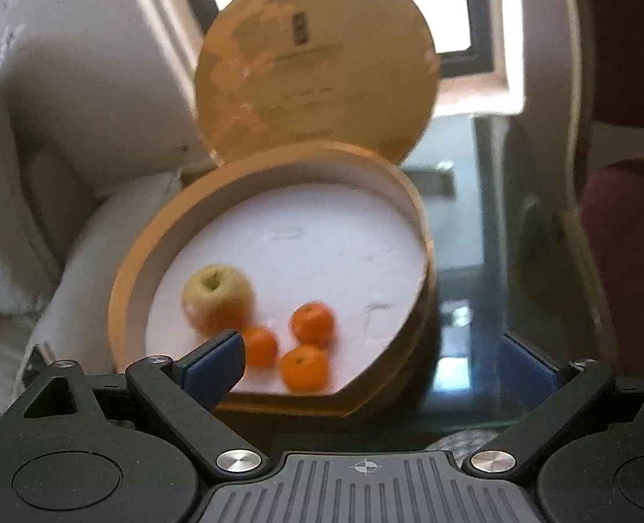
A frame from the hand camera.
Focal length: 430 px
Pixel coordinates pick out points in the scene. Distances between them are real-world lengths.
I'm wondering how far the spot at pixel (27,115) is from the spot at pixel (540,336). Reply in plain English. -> In the real scene, the spot at pixel (540,336) and the spot at pixel (27,115) are separated by 0.992 meters, point to point.
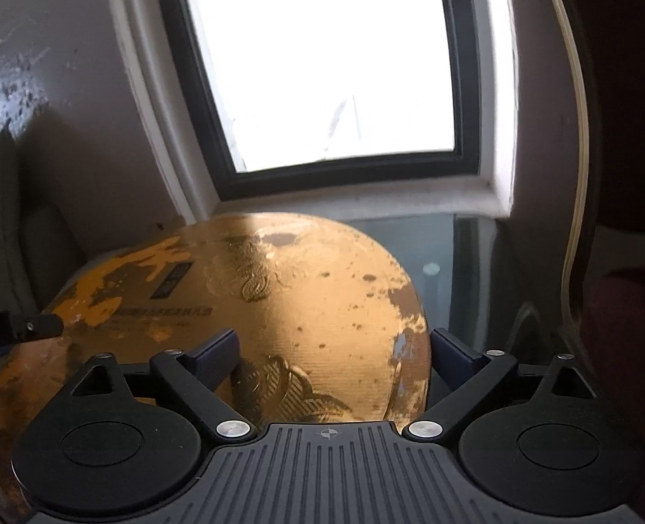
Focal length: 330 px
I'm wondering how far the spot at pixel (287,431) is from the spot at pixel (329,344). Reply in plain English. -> In the real scene, the spot at pixel (329,344) and the spot at pixel (287,431) are separated by 0.074 meters, point to point.
